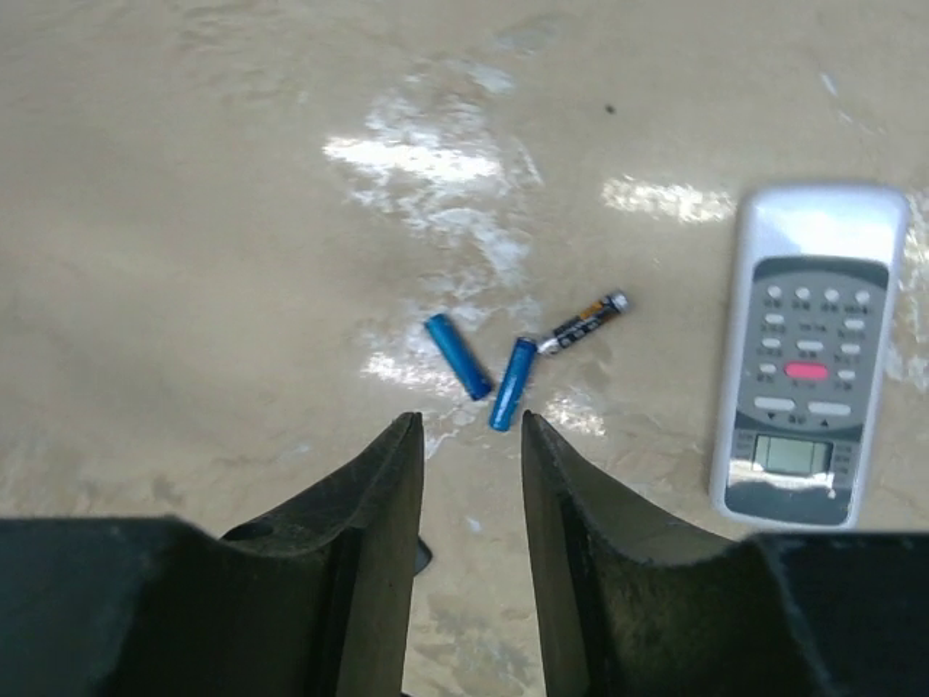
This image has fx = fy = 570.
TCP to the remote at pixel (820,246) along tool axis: 8.0 cm.
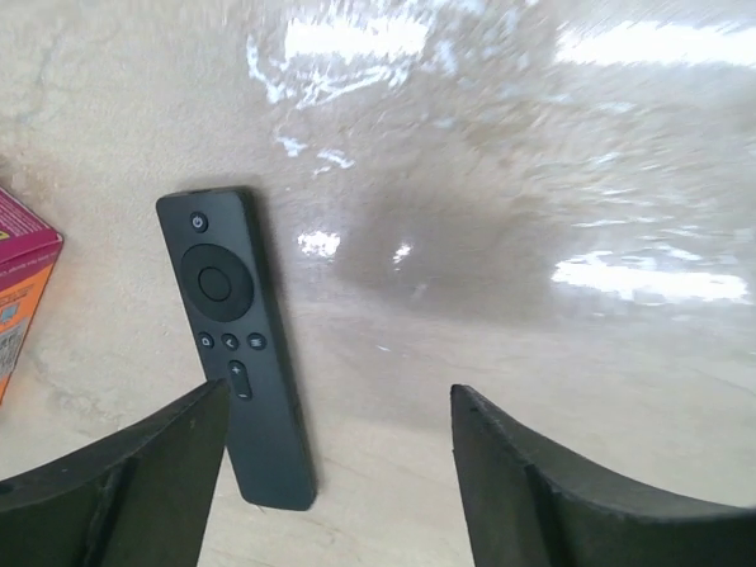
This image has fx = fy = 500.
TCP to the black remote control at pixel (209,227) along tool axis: 6.3 cm.
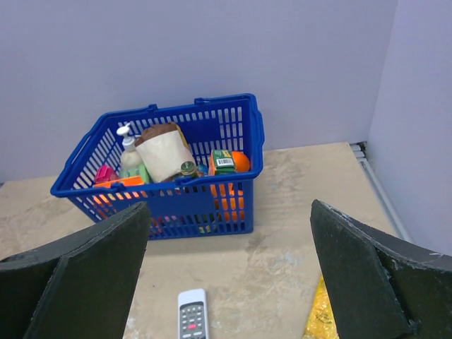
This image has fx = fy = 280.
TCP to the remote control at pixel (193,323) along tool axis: 2.5 cm.
